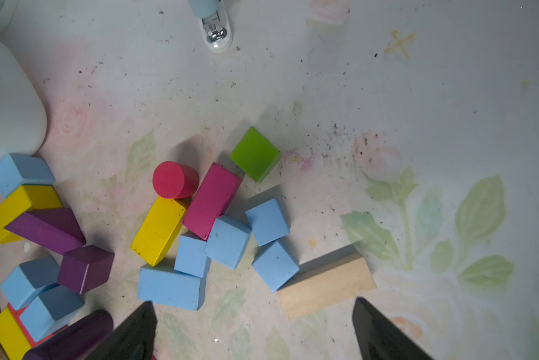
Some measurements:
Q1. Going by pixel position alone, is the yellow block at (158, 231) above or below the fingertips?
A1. Above

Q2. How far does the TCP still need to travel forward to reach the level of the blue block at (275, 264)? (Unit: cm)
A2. Roughly 7.0 centimetres

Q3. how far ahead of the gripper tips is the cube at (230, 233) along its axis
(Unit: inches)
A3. Roughly 2.9 inches

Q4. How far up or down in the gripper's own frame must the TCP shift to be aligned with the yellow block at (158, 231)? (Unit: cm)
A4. Down 3.4 centimetres

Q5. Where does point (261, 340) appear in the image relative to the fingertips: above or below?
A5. Below

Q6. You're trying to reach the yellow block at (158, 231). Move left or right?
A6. Left

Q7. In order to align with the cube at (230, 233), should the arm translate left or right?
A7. Left

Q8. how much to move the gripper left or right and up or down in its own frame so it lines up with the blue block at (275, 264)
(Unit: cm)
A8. Right 2.0 centimetres, down 4.5 centimetres

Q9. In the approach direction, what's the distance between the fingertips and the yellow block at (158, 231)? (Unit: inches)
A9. Roughly 3.7 inches

